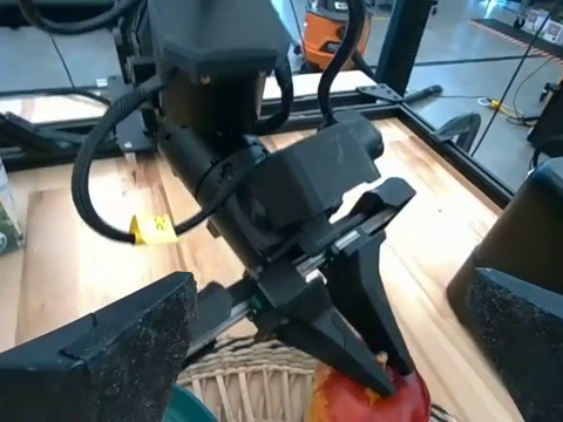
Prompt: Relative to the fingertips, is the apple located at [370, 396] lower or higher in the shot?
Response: Lower.

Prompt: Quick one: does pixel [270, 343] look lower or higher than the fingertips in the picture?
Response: Lower.

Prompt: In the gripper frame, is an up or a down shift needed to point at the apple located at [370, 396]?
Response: Down.

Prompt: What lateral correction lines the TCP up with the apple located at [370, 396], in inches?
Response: 1.0 inches right.

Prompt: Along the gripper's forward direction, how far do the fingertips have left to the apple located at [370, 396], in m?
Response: 0.058 meters.

